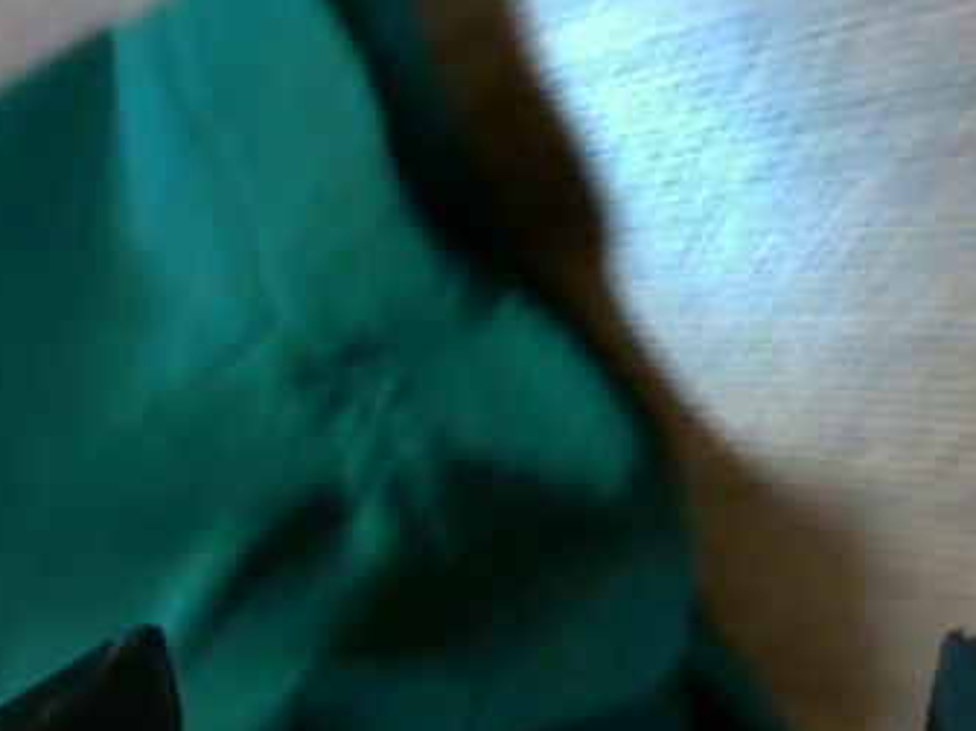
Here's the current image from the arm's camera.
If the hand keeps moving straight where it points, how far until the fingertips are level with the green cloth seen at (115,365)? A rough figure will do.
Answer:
10 cm
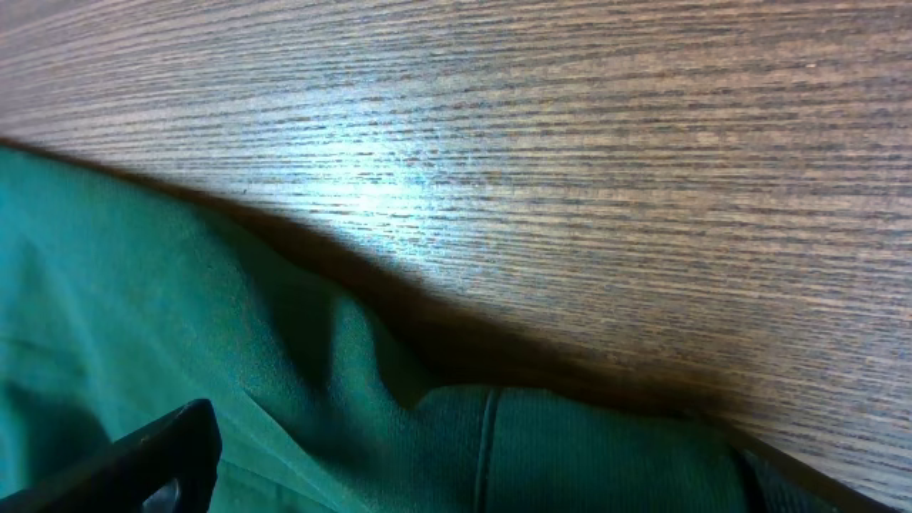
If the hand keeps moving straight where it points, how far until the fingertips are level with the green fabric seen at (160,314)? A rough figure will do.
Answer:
6 cm
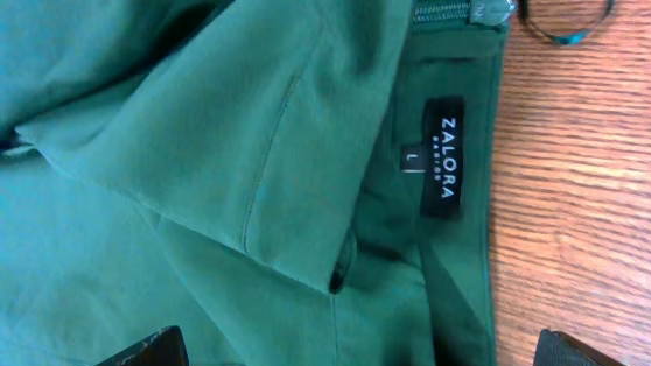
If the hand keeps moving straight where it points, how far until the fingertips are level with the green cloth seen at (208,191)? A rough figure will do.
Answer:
5 cm
